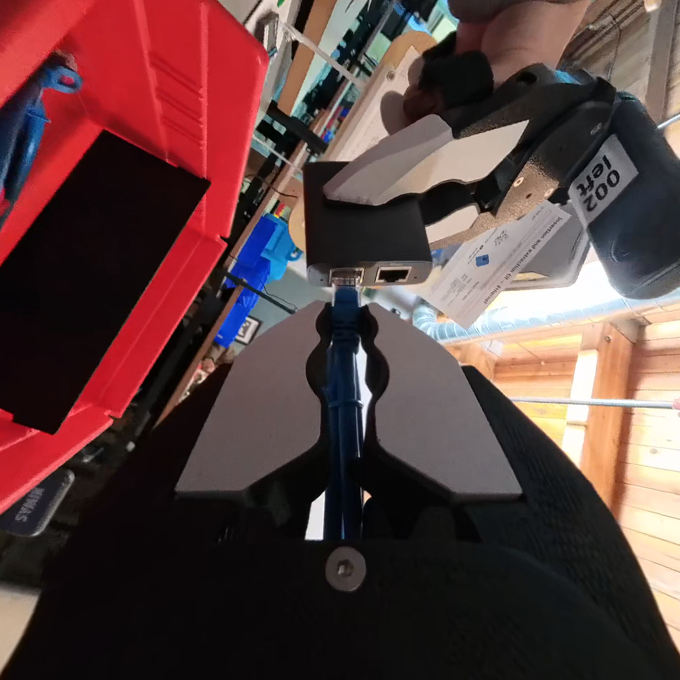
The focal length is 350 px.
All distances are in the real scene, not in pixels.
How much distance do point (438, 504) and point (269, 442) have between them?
1.40 inches

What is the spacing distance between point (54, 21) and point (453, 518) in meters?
0.177

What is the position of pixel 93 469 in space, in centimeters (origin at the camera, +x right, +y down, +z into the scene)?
(-111.3, 58.1, 162.7)

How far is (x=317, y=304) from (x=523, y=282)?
0.750 meters

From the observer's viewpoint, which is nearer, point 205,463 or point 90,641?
point 90,641

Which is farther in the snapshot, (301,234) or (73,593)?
(301,234)

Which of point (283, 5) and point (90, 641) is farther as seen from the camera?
point (283, 5)

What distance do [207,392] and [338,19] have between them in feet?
2.673

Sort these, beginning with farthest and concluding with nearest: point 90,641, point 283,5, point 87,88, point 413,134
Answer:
1. point 283,5
2. point 87,88
3. point 413,134
4. point 90,641

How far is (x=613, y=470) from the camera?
2244 mm

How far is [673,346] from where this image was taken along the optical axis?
2.287 m

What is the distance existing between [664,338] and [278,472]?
3.221 metres

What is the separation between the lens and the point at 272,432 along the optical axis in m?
0.077

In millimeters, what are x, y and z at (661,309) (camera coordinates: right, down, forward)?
(1765, -172, 1854)

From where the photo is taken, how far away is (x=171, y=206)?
24.6 cm

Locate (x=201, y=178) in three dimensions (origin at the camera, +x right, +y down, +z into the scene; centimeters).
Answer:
(-10.1, -11.9, 25.3)

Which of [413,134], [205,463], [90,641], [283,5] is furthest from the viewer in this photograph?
[283,5]

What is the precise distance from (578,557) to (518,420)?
28 mm

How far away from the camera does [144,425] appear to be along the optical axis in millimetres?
1611

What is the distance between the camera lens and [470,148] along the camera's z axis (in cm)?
14.3

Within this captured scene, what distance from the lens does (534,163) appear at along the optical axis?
0.168 metres

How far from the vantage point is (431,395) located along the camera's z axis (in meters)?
0.085

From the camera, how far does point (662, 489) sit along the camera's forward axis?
201.5 cm
